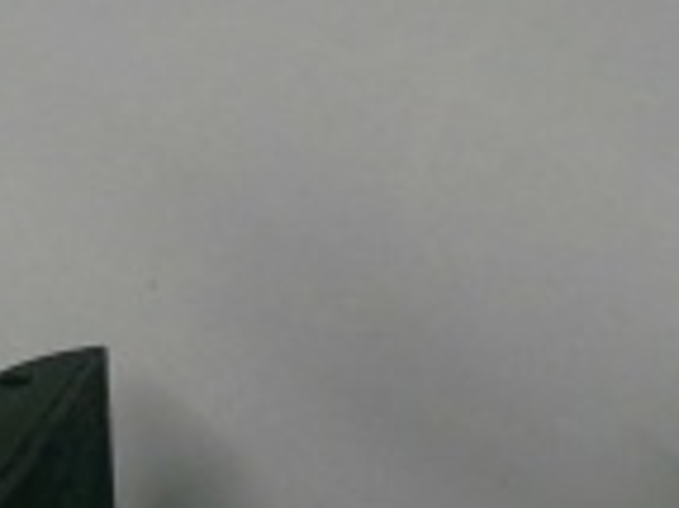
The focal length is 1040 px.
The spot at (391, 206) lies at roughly 13 cm from the camera.
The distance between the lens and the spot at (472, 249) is 12 cm.
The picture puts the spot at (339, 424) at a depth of 11 cm.
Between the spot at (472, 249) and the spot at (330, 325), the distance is 2 cm.
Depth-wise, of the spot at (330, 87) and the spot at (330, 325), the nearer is the spot at (330, 325).
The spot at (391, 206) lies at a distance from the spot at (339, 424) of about 3 cm.
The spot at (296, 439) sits 11 cm from the camera.
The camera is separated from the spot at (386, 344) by 12 cm.
